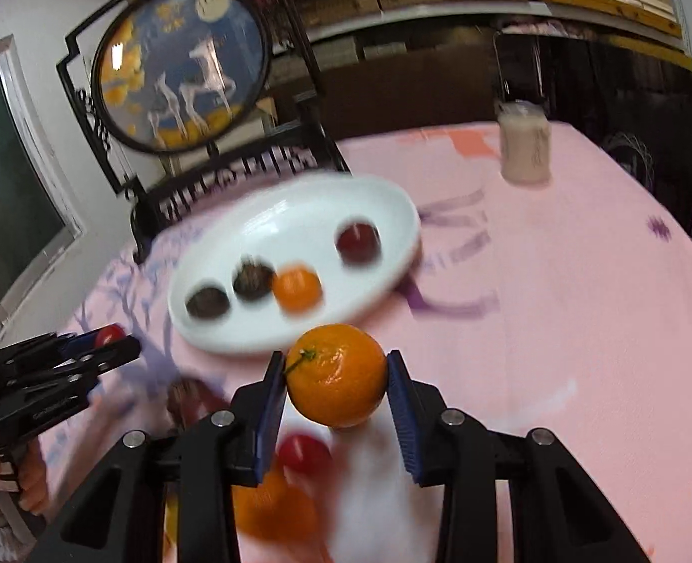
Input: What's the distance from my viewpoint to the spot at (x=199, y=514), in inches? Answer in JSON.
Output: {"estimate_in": 1.7}
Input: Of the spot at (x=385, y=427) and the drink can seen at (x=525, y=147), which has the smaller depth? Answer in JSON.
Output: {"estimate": "spot at (x=385, y=427)"}
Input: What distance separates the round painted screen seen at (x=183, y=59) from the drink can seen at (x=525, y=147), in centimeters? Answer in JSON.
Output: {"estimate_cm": 48.6}
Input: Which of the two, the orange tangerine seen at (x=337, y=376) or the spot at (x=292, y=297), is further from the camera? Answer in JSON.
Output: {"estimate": "spot at (x=292, y=297)"}
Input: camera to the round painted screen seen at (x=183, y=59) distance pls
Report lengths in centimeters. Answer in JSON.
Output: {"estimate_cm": 32.9}
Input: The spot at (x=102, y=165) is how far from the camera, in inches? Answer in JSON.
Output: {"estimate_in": 15.1}
